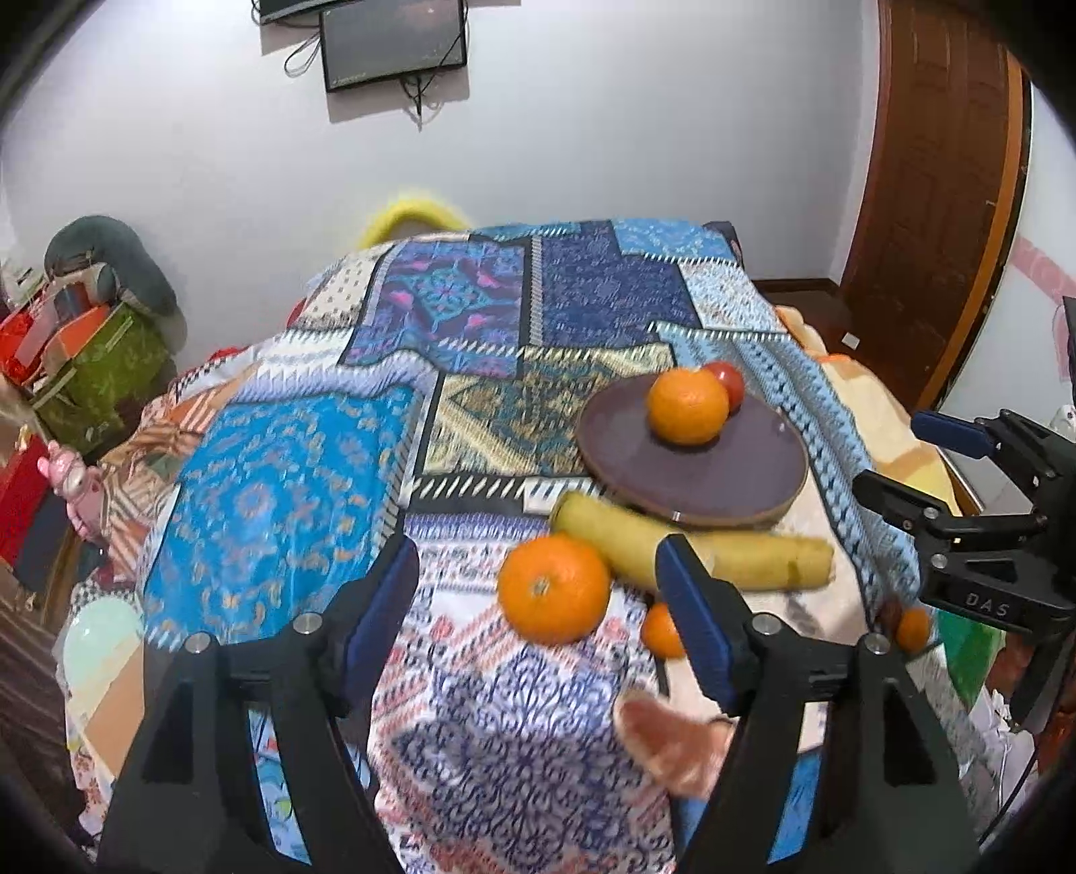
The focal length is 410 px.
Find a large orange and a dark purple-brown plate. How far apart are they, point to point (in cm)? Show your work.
Large orange: pixel (555, 583), depth ~ 20.4 cm
Dark purple-brown plate: pixel (745, 477), depth ~ 29.3 cm
Difference across the image ~ 15.8 cm
Depth difference = 29.3 - 20.4 = 8.9 cm
Distance = sqrt(difference across the image**2 + depth difference**2) = sqrt(15.8**2 + 8.9**2) = 18.1 cm
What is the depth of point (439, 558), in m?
0.256
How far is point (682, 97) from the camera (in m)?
1.002
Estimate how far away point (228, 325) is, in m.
1.113
